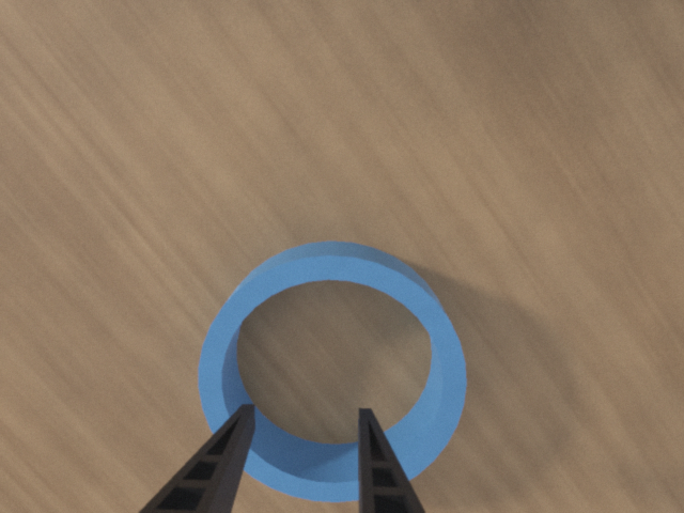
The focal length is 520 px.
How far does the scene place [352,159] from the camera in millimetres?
184

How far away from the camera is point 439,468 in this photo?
21.1 centimetres

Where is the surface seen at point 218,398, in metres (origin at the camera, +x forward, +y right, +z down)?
(0.179, -0.043, 0.049)

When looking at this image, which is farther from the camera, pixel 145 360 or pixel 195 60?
pixel 145 360

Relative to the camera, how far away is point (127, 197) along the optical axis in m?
0.19

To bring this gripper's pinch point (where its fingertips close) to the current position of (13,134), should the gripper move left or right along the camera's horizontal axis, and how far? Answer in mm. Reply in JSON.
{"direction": "left", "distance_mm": 107}

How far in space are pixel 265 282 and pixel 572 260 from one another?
0.11 meters

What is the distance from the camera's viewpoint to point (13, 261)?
194mm

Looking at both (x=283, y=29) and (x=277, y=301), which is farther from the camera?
(x=277, y=301)

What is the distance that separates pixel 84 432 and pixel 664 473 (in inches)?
9.31

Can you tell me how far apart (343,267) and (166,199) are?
72 mm

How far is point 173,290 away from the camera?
0.20 metres

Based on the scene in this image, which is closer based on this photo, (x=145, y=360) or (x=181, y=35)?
(x=181, y=35)

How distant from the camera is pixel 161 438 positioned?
210 millimetres

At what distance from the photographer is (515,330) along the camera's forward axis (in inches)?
7.76

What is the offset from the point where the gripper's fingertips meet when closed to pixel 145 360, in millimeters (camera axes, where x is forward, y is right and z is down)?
(62, -67, -3)

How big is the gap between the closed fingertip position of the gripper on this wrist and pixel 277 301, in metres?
0.06

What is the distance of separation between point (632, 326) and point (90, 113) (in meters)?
0.21

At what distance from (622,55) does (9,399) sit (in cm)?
26.2

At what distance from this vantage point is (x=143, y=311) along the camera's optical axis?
0.20 meters

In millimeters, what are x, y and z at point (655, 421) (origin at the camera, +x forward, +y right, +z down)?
(205, 125, 66)

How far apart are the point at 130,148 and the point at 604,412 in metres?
0.21

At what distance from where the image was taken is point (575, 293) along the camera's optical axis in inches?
7.62

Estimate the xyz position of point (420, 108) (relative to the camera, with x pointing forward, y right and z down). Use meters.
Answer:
(0.179, 0.027, -0.051)
